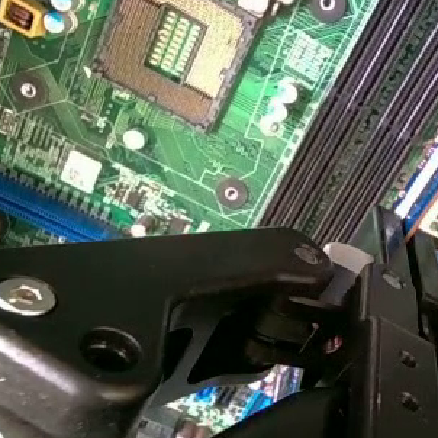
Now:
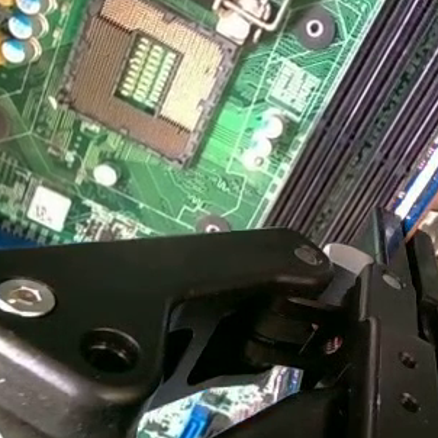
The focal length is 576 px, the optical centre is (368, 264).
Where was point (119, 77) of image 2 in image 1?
[148, 48]
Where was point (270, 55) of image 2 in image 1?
[286, 28]
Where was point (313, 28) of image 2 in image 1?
[326, 2]
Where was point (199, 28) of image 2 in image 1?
[222, 2]
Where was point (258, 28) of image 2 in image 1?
[276, 2]
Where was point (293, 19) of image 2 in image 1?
out of view
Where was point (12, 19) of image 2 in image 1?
out of view
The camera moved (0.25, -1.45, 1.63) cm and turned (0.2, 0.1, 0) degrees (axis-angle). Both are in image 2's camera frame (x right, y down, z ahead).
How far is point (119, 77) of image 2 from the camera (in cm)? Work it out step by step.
In image 1: (148, 48)
Lens distortion: small
Corrected for the turn = (148, 48) rotated by (-0.2, -0.1, 0) degrees = (147, 50)
Disparity in x = 147 - 119 = 28 px
Pixels from centre = 147 - 368 = -221 px
Depth = (focal length × move right - pixels from centre × move ahead) / disparity = (576 × 0.25 - (-221) × 1.63) / 28 = (144 - (-360.23)) / 28 = 504.23 / 28 = 18.0 cm
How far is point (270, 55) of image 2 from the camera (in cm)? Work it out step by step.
In image 1: (286, 28)
Lens distortion: small
Corrected for the turn = (286, 28) rotated by (-0.2, -0.1, 0) degrees = (285, 30)
Disparity in y = 30 - 55 = -25 px
Pixels from centre = 30 - 264 = -234 px
Depth = (focal length × move down - pixels from centre × move ahead) / disparity = (576 × (-1.45) - (-234) × 1.63) / (-25) = (-835.2 - (-381.42)) / (-25) = -453.78 / (-25) = 18.2 cm
